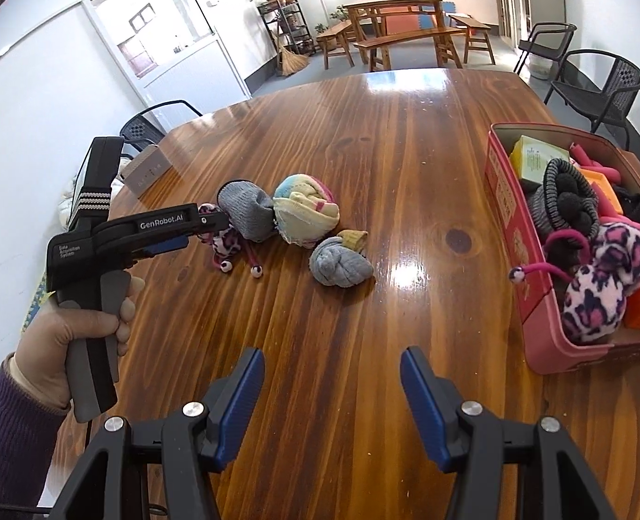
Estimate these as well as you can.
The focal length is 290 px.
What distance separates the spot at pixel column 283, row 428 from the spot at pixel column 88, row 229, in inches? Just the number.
8.2

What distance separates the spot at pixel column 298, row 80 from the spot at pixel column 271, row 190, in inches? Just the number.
119.1

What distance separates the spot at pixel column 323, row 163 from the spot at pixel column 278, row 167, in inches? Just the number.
2.8

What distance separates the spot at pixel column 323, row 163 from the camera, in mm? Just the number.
371

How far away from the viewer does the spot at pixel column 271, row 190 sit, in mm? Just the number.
368

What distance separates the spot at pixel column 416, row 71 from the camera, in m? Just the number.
0.503

